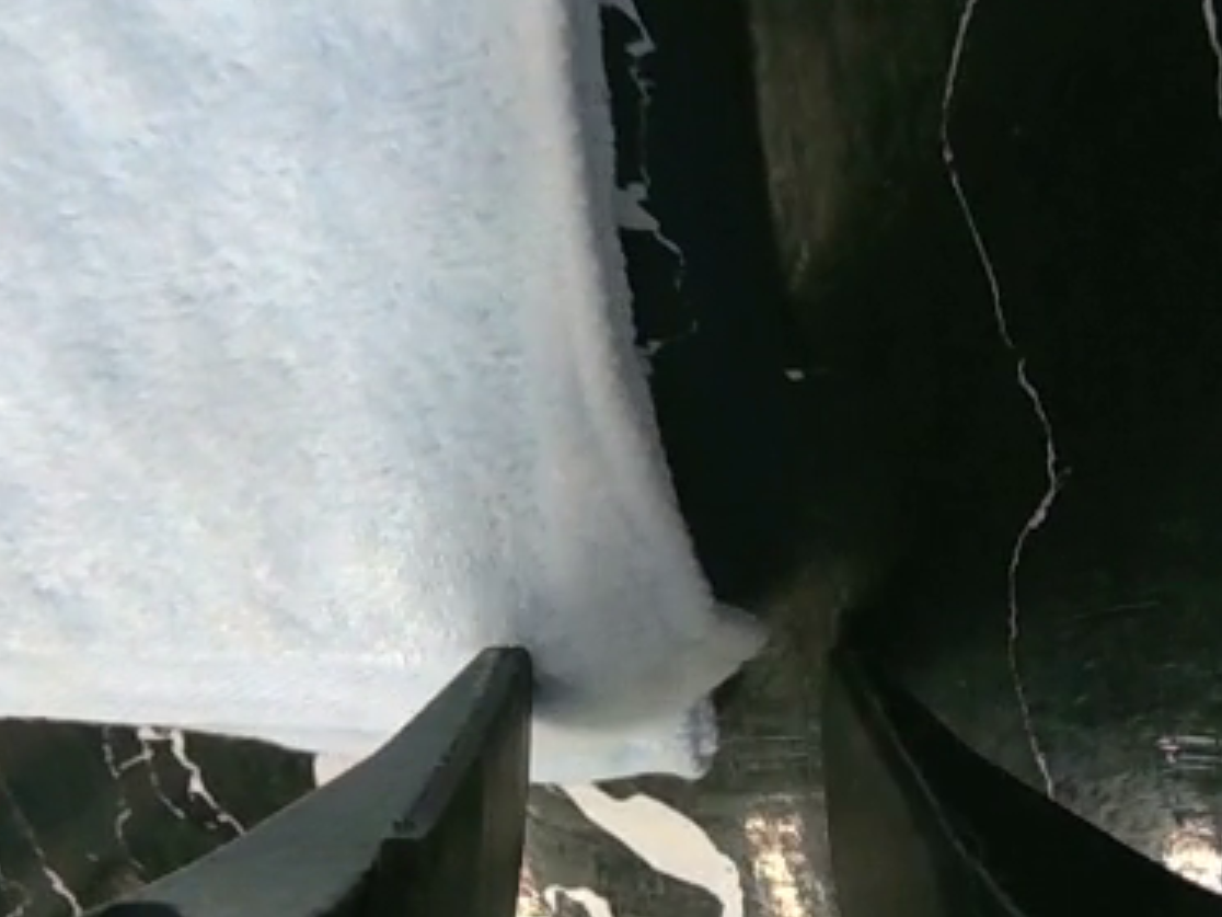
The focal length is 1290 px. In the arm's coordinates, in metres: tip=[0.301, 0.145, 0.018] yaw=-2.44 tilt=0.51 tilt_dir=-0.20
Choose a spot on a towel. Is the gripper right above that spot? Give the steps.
Towel: at (133, 340)
Where the gripper would land: (679, 676)
Gap right in the picture ≈ -0.067 m
Gap up in the picture ≈ 0.036 m
Picture right, in the arm's axes = (cos(yaw), sin(yaw)) = (cos(-2.44), sin(-2.44)) = (-0.764, -0.645)
Picture up, in the arm's axes = (-sin(yaw), cos(yaw)) = (0.645, -0.764)
Move = gap right × picture right + gap up × picture up = -0.067 × (-0.764, -0.645) + 0.036 × (0.645, -0.764) = (0.074, 0.016) m
Target = tip + move = (0.301, 0.145) + (0.074, 0.016) = (0.375, 0.161) m
Distance to move = √(0.074² + 0.016²) = 0.076 m
Lined up (within 0.02 m)? 0.076 ≥ 0.02, so no
